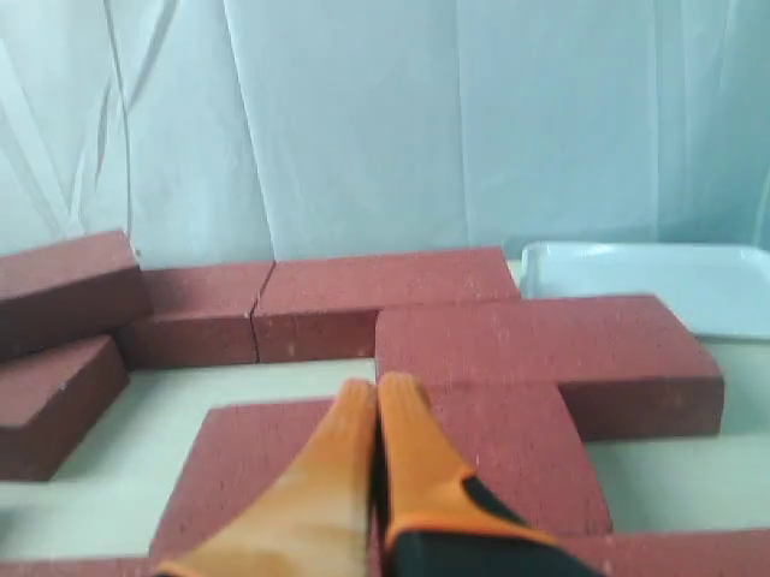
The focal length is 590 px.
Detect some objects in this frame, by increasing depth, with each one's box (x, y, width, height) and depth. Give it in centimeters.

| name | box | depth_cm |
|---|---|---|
| red brick | [150, 383, 460, 175] | 34.9 |
| red brick | [377, 296, 347, 145] | 41.1 |
| red brick | [0, 335, 128, 146] | 43.8 |
| red brick | [0, 232, 150, 127] | 49.6 |
| red brick | [254, 248, 266, 114] | 52.1 |
| red brick | [118, 261, 155, 108] | 52.7 |
| white plastic tray | [521, 242, 249, 97] | 59.5 |
| light blue plastic sheet | [0, 0, 770, 267] | 70.0 |

